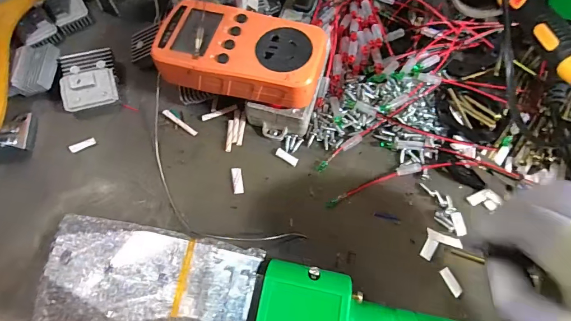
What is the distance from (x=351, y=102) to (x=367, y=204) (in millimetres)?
91

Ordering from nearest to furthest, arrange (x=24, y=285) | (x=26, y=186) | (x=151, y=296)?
1. (x=151, y=296)
2. (x=24, y=285)
3. (x=26, y=186)

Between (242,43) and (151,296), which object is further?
(242,43)

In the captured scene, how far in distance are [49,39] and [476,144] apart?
408mm

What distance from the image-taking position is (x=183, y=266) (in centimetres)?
22.7

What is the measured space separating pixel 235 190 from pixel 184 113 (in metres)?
0.090

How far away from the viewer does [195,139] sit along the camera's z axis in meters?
0.300

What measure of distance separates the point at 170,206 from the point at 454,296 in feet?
0.719

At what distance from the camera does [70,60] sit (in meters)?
0.309

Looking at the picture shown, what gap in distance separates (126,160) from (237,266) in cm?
14.3

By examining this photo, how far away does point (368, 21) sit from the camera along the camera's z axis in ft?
1.013

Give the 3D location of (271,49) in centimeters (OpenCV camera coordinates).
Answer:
(-1.1, -8.3, 25.7)

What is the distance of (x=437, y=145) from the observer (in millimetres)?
300

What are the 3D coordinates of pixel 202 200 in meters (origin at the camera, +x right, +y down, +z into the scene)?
(-0.068, 0.032, 0.276)

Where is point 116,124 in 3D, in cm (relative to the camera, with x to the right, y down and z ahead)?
(-15.2, -3.2, 30.2)

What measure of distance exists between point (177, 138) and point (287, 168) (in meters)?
0.101

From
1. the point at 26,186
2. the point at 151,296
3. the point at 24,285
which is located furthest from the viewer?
the point at 26,186

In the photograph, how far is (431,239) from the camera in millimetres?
271

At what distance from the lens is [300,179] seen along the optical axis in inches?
11.31

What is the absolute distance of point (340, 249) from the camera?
0.265 meters

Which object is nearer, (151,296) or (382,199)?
(151,296)

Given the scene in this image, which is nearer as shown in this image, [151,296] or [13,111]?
[151,296]

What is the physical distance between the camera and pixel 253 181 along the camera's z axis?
0.929 feet
